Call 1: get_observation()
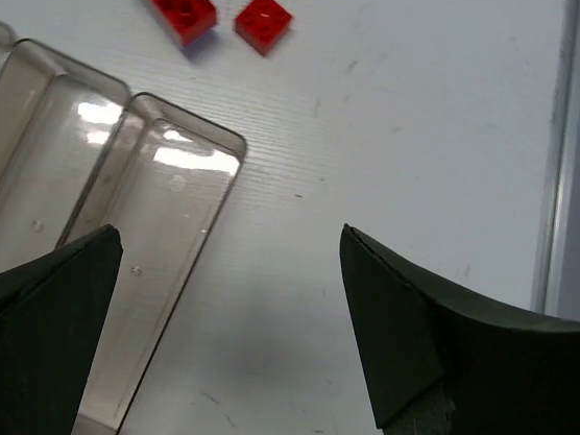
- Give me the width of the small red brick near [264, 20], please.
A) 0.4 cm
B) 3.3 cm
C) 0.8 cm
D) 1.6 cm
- B
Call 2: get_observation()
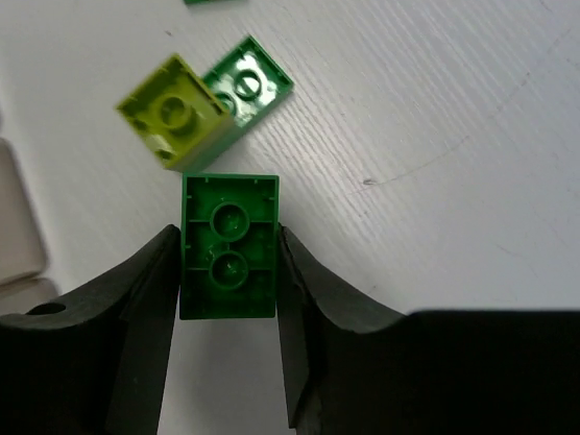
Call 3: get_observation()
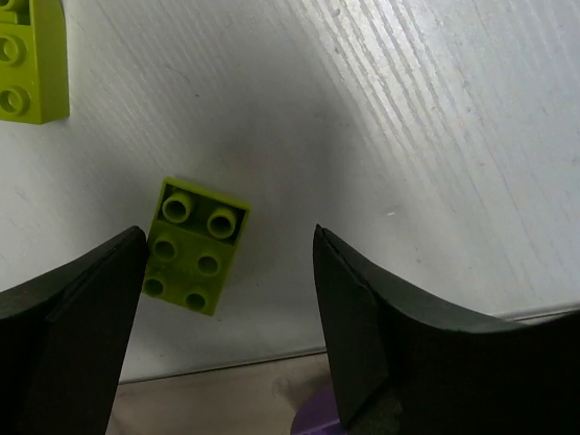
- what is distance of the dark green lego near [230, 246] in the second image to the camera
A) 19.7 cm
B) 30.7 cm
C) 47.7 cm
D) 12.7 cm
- D
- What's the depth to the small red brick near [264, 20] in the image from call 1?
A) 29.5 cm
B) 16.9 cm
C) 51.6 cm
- A
